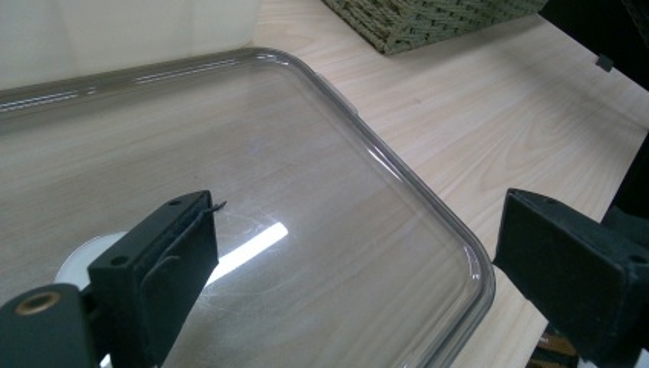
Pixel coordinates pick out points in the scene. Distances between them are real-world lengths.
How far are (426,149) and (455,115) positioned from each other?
5.7 centimetres

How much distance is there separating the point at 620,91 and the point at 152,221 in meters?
0.538

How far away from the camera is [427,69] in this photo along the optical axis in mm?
287

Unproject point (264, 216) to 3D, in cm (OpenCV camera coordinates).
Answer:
(-2.9, 1.5, 15.6)

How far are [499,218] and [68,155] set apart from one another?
9.18 inches

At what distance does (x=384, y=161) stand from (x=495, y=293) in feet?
0.306

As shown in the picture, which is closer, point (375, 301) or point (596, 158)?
point (375, 301)

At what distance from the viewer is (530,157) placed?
10.21 inches

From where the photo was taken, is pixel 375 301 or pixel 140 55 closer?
pixel 375 301

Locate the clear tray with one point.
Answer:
(429, 190)

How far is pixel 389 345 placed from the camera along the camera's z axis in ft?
0.461

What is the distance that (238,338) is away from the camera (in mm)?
124

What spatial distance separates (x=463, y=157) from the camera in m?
0.232

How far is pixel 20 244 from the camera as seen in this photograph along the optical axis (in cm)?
11.9

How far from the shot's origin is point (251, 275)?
139 millimetres

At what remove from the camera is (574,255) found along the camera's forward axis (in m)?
0.069

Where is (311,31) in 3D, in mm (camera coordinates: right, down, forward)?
(-11, -122, 264)

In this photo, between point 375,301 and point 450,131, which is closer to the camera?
point 375,301
